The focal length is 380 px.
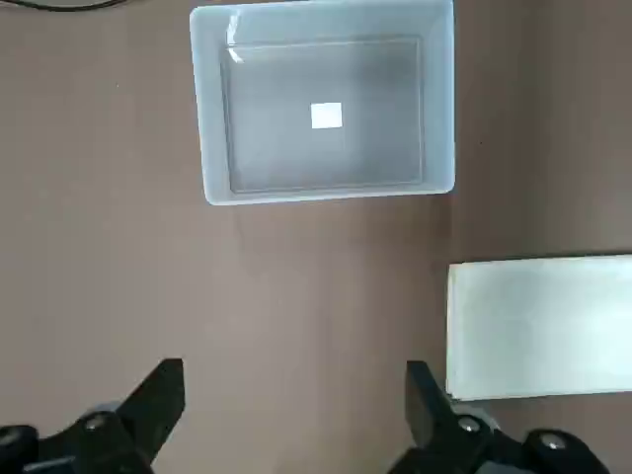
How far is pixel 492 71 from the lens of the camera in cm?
57.0

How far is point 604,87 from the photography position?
0.574 meters

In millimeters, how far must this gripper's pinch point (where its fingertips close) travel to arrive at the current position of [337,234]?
452

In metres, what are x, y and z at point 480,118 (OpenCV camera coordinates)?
(0.247, -0.188, 0.579)

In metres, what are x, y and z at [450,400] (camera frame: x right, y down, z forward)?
(0.223, 0.264, 0.638)

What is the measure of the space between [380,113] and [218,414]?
55.5cm

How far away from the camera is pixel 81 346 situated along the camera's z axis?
2.048 feet

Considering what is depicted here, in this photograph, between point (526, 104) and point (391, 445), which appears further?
point (391, 445)

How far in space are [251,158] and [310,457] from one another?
510 millimetres

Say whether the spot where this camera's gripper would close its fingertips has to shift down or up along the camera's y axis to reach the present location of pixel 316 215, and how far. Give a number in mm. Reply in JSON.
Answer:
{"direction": "up", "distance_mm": 92}

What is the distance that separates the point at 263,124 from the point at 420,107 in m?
0.239

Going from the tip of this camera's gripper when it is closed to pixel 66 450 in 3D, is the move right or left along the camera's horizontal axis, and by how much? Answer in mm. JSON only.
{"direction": "left", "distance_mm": 52}

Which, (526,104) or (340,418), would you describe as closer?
(526,104)

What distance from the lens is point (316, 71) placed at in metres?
0.570

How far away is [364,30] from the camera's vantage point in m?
0.543

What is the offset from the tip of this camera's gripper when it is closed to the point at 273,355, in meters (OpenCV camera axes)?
(-0.065, 0.134, 0.472)

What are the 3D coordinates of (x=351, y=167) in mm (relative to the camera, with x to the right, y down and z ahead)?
(51, -116, 591)

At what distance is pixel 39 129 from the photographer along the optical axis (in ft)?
1.894

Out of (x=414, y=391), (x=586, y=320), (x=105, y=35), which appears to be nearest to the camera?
(x=414, y=391)

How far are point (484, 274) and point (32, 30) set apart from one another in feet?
2.534

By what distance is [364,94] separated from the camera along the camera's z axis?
575 millimetres

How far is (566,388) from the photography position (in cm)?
62.8

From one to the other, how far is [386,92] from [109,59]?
417mm

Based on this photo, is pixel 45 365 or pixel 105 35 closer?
pixel 105 35

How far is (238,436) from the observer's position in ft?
2.123

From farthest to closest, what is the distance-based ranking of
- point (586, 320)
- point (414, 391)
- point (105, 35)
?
point (586, 320) > point (105, 35) > point (414, 391)

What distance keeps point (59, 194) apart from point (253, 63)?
36.1cm
